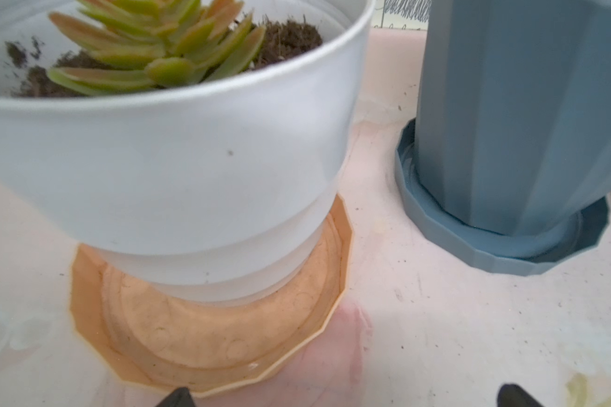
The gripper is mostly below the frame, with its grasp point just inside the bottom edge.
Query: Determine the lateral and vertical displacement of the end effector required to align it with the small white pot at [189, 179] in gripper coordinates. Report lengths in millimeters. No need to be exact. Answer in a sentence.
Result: It's 36 millimetres to the left and 65 millimetres up in the gripper's frame.
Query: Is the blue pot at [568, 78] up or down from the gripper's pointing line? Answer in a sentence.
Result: For pointing at the blue pot at [568, 78], the required vertical shift in the gripper's frame is up.
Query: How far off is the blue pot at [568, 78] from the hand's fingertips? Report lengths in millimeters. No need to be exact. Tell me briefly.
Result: Close to 124 millimetres.
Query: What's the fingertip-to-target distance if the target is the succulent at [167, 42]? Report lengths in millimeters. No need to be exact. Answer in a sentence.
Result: It measures 118 millimetres.
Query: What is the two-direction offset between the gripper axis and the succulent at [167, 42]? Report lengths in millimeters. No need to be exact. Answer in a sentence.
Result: In the gripper's own frame, pointing the fingers straight at the succulent at [167, 42] calls for a shift of 55 millimetres to the left and 92 millimetres up.
